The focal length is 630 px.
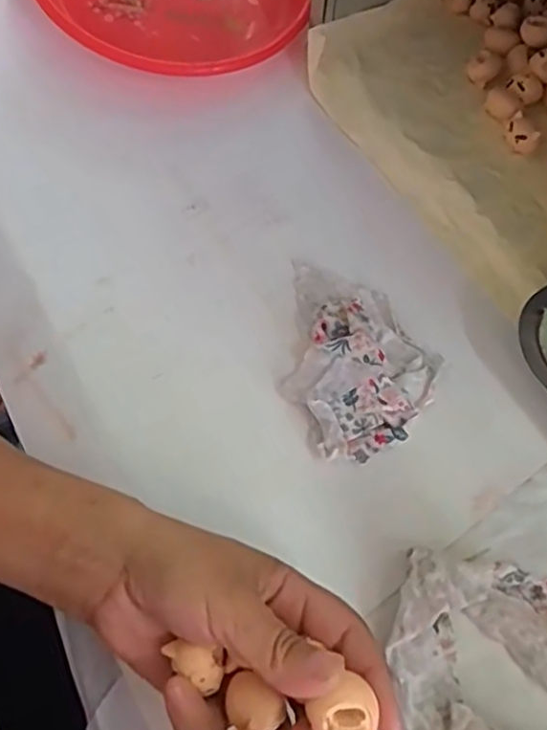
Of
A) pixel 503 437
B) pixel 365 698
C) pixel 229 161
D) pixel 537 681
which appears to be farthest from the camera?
pixel 229 161

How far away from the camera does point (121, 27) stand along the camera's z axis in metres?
0.49

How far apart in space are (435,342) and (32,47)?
14.88 inches

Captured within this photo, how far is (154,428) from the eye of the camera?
1.309 feet

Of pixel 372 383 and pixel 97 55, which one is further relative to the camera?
pixel 97 55

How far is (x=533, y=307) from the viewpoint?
393 millimetres

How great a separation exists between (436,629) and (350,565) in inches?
2.10

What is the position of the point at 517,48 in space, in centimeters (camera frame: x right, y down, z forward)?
(20.0, -25.9, 47.7)

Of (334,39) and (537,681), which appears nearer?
(537,681)

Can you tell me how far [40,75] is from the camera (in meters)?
0.47

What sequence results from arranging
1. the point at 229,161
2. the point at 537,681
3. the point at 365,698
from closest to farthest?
1. the point at 365,698
2. the point at 537,681
3. the point at 229,161

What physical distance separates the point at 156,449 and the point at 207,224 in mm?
159

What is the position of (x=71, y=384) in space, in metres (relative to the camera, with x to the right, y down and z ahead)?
(-0.125, 0.009, 0.406)

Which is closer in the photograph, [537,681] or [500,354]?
[537,681]

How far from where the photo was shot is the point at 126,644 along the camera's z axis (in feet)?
1.04

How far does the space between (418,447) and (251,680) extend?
154 mm

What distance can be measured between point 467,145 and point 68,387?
13.14 inches

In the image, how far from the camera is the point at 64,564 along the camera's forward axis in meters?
0.32

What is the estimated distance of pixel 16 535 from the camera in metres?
0.33

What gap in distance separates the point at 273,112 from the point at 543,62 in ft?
0.70

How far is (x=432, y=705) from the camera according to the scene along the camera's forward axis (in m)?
0.35

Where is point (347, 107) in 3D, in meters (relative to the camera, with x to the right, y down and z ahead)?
(0.058, -0.202, 0.469)

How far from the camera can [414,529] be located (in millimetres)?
378
